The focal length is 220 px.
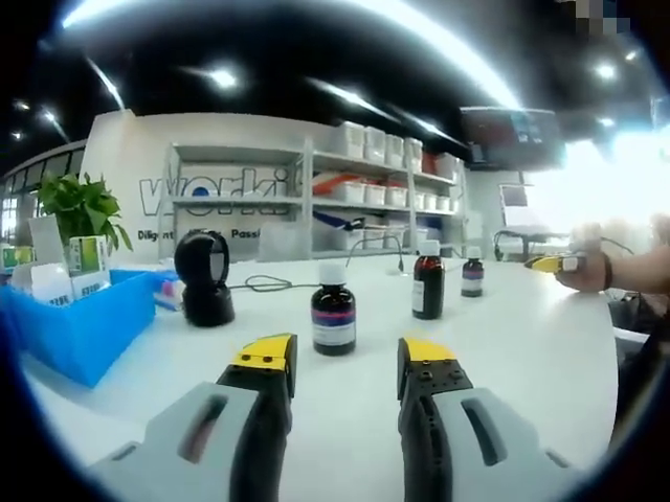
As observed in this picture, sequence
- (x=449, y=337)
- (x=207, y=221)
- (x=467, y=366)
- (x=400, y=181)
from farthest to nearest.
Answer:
(x=400, y=181) → (x=207, y=221) → (x=449, y=337) → (x=467, y=366)

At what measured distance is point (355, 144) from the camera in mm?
2535

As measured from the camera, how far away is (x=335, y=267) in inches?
8.60

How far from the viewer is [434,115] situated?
11.097ft

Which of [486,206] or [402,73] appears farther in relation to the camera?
[486,206]

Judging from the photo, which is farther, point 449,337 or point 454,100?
point 454,100

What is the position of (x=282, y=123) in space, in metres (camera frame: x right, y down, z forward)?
(-0.807, -1.667, 2.604)

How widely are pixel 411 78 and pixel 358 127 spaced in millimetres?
1283

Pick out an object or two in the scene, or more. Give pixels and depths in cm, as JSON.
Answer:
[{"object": "medicine bottle", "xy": [333, 310], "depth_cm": 20.9}]

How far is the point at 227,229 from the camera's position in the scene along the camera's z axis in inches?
91.35

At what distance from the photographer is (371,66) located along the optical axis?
2.26 metres

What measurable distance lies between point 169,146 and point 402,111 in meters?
3.42

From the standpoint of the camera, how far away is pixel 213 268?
0.27 metres

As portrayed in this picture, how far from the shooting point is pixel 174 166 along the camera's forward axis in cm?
188.2

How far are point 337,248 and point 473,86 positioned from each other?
335.3cm

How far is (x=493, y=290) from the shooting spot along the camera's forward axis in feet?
1.35

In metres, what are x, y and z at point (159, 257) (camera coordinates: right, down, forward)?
(-1.612, 0.096, 1.477)

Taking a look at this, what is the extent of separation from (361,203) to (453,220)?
2.15 meters
